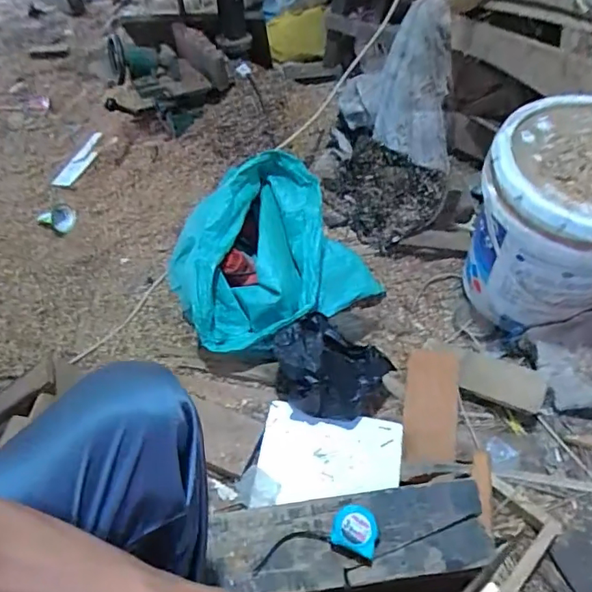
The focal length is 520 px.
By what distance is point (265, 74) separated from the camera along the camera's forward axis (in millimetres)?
1420

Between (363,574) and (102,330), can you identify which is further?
(102,330)

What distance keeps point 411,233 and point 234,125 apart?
0.534m

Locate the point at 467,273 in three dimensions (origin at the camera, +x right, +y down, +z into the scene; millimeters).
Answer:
(353, -45, 1080)

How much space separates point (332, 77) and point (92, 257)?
2.929ft

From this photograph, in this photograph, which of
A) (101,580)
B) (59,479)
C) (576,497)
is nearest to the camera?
(101,580)

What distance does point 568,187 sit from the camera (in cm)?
79.3

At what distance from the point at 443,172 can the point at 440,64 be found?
0.222 m

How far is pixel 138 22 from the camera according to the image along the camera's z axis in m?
1.511

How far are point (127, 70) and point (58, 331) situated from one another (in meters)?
0.824

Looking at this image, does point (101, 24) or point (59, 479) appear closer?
point (59, 479)

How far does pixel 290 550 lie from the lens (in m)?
0.685

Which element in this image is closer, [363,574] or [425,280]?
[363,574]

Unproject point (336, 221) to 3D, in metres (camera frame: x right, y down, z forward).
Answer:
(0.096, -0.178, 1.255)

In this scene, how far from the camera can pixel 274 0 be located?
2261 millimetres

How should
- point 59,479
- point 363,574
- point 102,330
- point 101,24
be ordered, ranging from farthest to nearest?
1. point 101,24
2. point 102,330
3. point 363,574
4. point 59,479

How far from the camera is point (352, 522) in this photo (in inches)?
26.58

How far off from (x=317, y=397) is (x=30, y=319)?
655mm

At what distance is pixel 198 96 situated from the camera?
1.341 metres

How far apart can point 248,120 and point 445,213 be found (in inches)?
21.42

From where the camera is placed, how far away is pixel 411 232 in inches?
45.95

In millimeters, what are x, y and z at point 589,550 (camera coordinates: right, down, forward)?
(439, 380, 770)

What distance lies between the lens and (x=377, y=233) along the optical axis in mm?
1229
